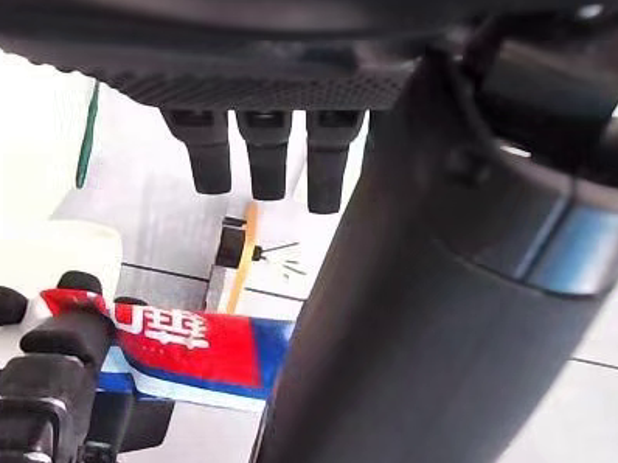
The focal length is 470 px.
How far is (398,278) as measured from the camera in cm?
6.3

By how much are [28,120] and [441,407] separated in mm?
463

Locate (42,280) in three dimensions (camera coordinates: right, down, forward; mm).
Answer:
(-180, 33, 316)

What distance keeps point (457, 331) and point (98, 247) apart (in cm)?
32.3

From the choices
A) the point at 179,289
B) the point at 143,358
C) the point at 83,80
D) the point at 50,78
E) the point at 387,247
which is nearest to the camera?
the point at 387,247

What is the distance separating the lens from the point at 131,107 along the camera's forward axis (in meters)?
0.631

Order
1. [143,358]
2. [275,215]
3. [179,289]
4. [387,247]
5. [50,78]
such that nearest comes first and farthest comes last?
[387,247]
[143,358]
[50,78]
[275,215]
[179,289]

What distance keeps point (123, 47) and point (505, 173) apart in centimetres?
4.9

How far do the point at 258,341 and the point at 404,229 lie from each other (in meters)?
0.098

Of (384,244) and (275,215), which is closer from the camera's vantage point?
(384,244)

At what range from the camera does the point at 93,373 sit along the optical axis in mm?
126

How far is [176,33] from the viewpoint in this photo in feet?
0.188

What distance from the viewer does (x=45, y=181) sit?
1.640 ft

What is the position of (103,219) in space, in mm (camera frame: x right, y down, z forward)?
(-326, -19, 743)

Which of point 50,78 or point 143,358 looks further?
point 50,78

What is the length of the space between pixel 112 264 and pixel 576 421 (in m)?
0.969

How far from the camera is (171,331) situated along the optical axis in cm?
14.8

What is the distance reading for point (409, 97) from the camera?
0.062m

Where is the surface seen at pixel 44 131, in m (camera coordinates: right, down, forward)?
(-0.262, -0.099, 0.463)

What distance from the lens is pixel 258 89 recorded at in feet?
0.248

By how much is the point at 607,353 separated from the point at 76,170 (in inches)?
38.91

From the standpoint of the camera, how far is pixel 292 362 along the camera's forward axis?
0.082 m

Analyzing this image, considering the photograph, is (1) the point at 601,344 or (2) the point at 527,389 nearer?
(2) the point at 527,389
